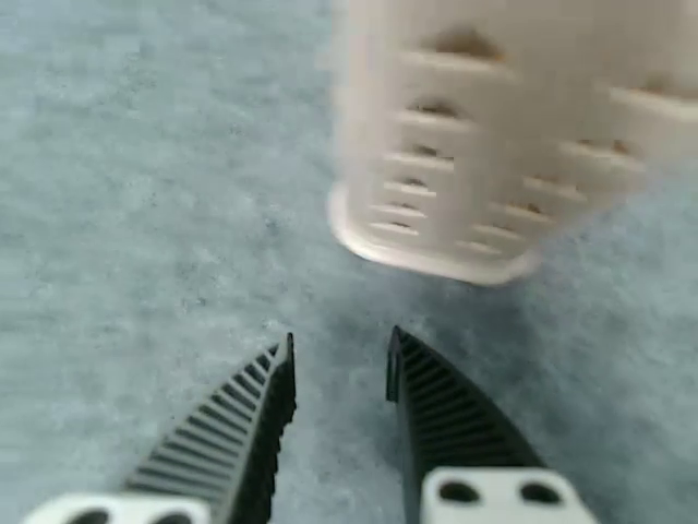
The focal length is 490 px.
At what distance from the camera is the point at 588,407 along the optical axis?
14.7 centimetres

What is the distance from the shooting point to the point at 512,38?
0.197 ft

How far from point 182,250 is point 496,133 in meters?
0.106

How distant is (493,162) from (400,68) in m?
0.027

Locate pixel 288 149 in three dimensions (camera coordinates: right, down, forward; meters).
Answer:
(-0.016, -0.034, 0.160)

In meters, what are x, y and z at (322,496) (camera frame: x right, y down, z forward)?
(-0.004, 0.069, 0.142)

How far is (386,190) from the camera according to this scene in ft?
0.353

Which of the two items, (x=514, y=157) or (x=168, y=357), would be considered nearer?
(x=514, y=157)

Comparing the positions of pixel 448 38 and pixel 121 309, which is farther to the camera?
pixel 121 309

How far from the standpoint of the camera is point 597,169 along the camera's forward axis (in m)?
0.081

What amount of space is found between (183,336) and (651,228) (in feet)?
0.485

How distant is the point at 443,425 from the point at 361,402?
0.058 meters

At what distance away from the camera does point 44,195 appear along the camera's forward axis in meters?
0.156

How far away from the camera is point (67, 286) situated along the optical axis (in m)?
0.151

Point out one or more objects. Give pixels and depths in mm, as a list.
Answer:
- slotted beige basket [491, 164]: 87 mm

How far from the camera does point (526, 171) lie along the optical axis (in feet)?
0.285

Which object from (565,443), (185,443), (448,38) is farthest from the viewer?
(565,443)

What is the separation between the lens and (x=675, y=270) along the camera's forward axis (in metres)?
0.153
